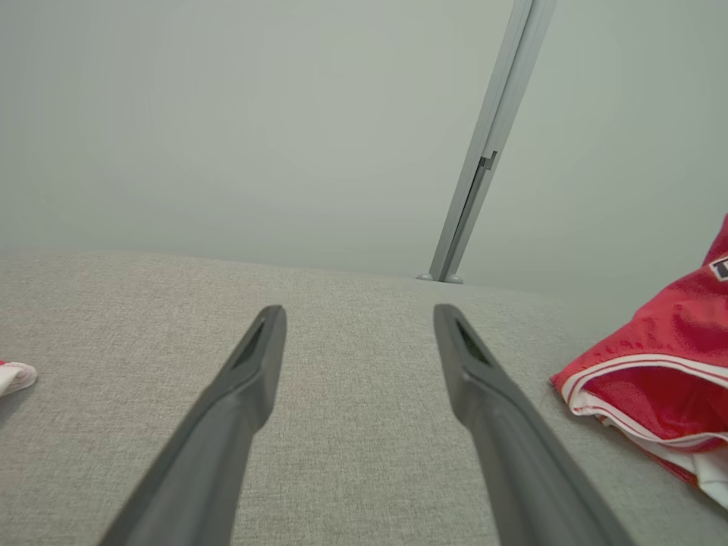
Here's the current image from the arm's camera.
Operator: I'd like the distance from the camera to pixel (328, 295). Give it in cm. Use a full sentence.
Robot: Pixel (328, 295) appears at a camera distance of 36.5 centimetres.
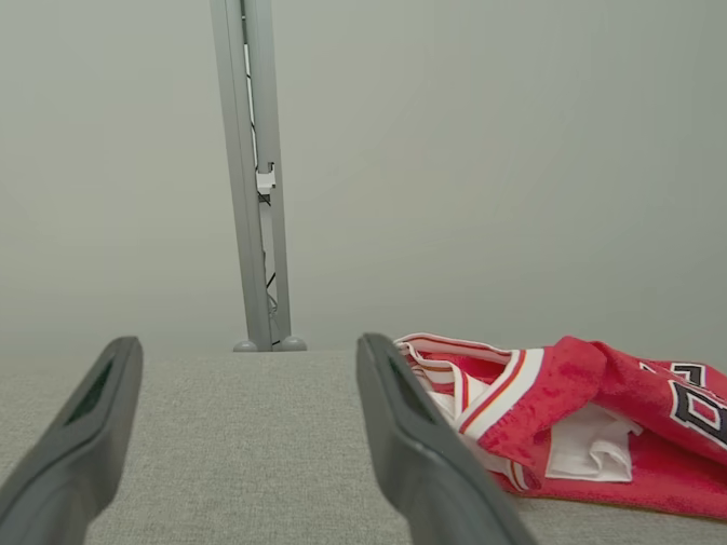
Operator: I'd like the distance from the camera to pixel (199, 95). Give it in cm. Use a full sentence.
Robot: Pixel (199, 95) appears at a camera distance of 65.4 centimetres.
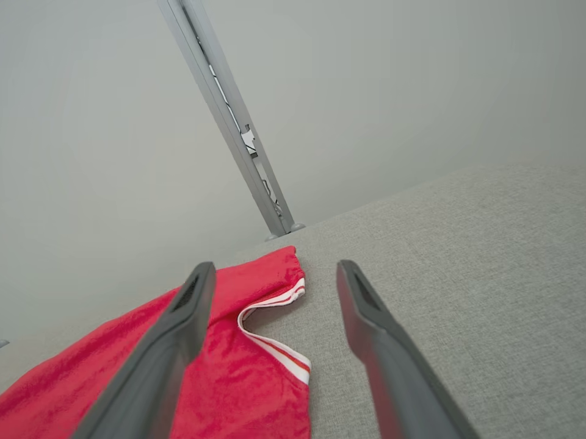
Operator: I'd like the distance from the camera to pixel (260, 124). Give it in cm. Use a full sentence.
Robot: Pixel (260, 124) appears at a camera distance of 64.8 centimetres.
